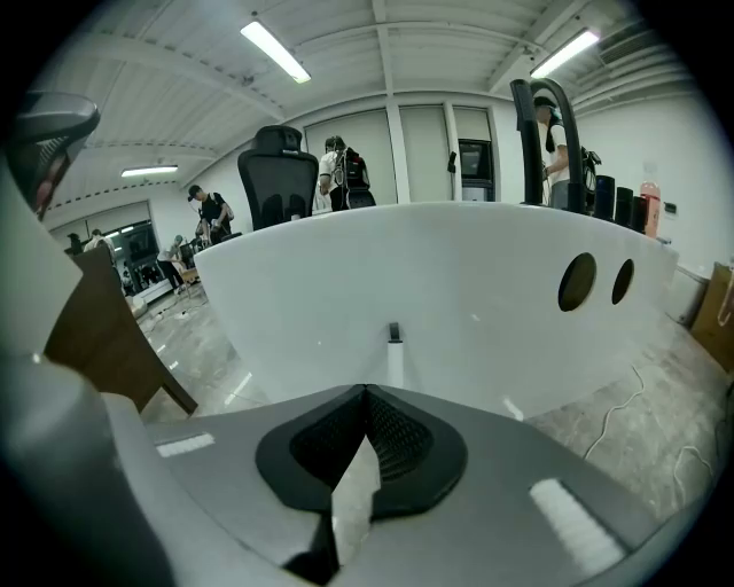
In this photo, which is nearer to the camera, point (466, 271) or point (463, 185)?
point (466, 271)

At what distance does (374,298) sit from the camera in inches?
8.58

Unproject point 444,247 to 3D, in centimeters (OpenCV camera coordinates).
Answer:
(8.8, -5.6, 18.4)

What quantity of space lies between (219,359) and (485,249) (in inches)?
49.57

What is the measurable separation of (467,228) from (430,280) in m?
0.073

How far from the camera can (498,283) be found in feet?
0.625

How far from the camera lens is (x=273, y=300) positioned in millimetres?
249

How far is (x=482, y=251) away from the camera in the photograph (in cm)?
17.9

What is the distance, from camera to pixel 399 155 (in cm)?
239.2

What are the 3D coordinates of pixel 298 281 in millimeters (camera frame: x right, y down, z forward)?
(-93, -20, 228)

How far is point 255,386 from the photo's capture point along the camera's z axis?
62.5 centimetres

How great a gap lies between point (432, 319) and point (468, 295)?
0.056 metres

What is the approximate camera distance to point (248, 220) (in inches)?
122.89

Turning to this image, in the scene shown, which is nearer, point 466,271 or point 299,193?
point 466,271

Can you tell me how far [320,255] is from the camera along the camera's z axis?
8.14 inches

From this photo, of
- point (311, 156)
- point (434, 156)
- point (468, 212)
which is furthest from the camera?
point (434, 156)

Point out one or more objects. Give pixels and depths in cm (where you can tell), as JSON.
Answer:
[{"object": "black faucet", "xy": [531, 149]}, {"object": "bathtub", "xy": [483, 298], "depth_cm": 20.1}]

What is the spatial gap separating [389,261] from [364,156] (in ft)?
11.139
